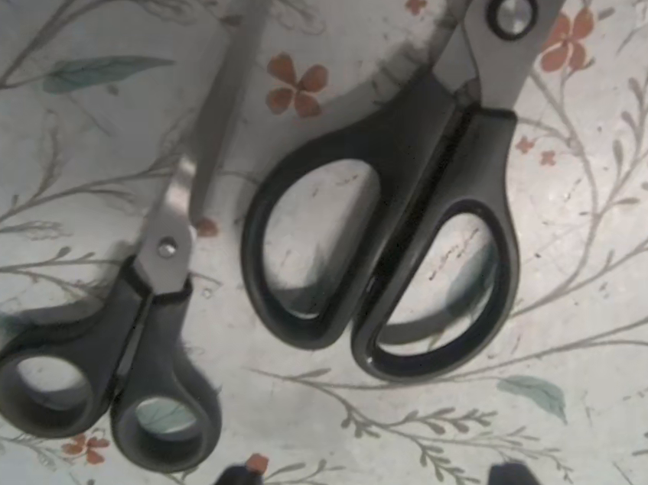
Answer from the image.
The camera sees the surface at (638, 174) at a depth of 11.4 centimeters.
The camera's distance to the surface at (441, 244) comes out to 12.9 centimeters.
From the viewpoint of this photo, the surface at (109, 346) is 14.3 centimeters away.
In this image, the depth of the surface at (438, 95) is roughly 10.2 centimeters.
In the real scene, the surface at (441, 244) and the surface at (351, 99) are separated by 4.2 centimeters, point to point.
From where the picture was taken, the surface at (425, 60) is about 10.6 centimeters away.
Looking through the camera, the surface at (37, 85) is about 11.8 centimeters away.
Measured point to point, the surface at (37, 85) and the surface at (109, 346) are 6.4 centimeters apart.
